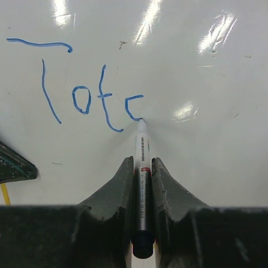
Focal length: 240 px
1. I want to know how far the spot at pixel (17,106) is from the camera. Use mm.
~232 mm
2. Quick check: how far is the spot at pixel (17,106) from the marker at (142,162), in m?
~0.156 m
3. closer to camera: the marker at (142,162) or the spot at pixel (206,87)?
the marker at (142,162)
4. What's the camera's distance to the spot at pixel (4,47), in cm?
~20.8 cm
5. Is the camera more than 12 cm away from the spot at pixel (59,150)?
yes
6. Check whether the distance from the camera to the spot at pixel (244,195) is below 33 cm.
yes
